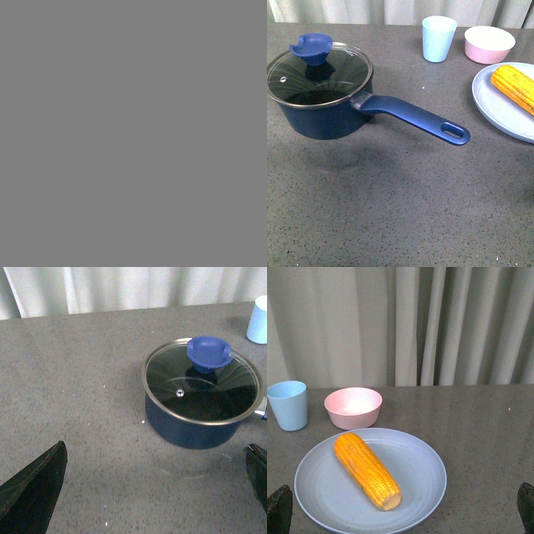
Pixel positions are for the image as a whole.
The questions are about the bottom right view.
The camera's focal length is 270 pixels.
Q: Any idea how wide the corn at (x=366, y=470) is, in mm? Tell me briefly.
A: The width of the corn at (x=366, y=470) is 45 millimeters.
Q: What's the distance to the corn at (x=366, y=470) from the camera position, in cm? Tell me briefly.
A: Looking through the camera, the corn at (x=366, y=470) is about 38.3 centimeters away.
